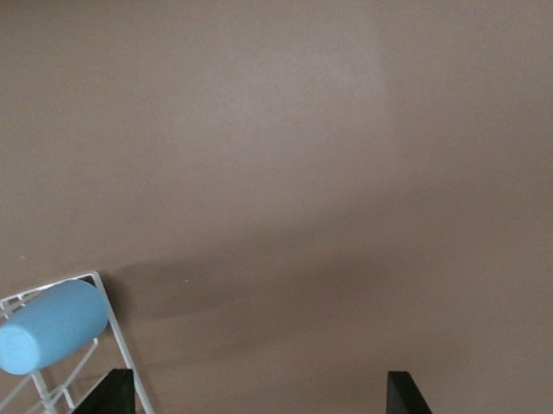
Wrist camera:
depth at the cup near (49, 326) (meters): 0.448
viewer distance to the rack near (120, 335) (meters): 0.584
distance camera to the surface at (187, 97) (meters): 0.540
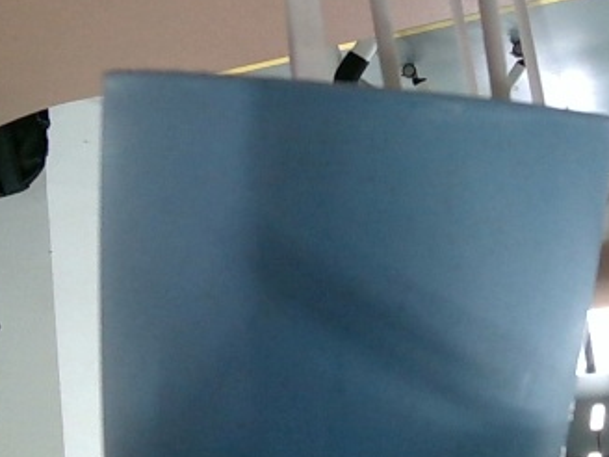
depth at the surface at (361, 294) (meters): 0.082
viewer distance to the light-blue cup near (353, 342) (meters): 0.083
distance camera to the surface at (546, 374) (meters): 0.095
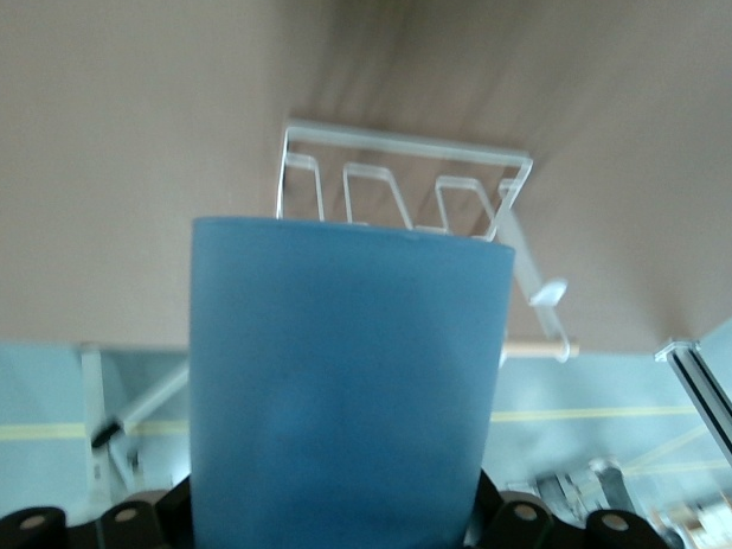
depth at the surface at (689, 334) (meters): 0.766
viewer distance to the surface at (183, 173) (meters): 0.396
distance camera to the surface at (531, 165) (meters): 0.435
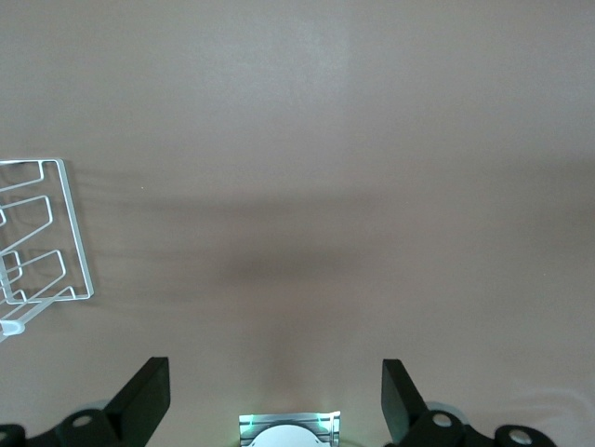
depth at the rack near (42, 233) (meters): 0.566
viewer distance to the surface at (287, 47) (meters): 0.509
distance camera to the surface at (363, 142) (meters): 0.553
